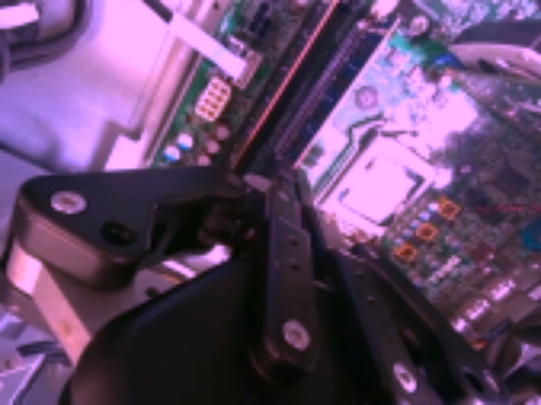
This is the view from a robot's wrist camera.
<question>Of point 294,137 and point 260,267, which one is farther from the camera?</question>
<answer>Of point 260,267 and point 294,137, the more remote from the camera is point 294,137.</answer>
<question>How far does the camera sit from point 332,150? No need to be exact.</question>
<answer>In camera coordinates, point 332,150 has a depth of 0.18 m.</answer>
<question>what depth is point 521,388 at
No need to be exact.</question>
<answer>Along the camera's viewing axis, point 521,388 is 0.17 m out.</answer>
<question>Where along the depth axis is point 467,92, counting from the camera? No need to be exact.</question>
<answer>The z-distance from the camera to point 467,92 is 0.17 m.</answer>
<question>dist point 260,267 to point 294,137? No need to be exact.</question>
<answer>Point 260,267 and point 294,137 sit about 0.10 m from each other.</answer>
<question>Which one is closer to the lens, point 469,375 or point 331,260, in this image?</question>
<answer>Checking point 469,375 against point 331,260, the one with less depth is point 469,375.</answer>
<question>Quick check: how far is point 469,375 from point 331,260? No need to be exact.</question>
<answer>A straight line from point 469,375 to point 331,260 would be 0.04 m long.</answer>
